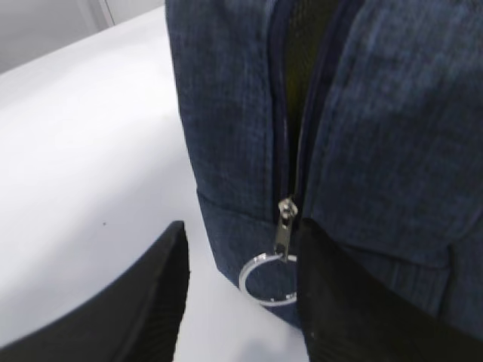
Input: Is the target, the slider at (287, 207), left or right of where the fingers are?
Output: right
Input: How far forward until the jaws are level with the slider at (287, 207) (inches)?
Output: 0.8 inches
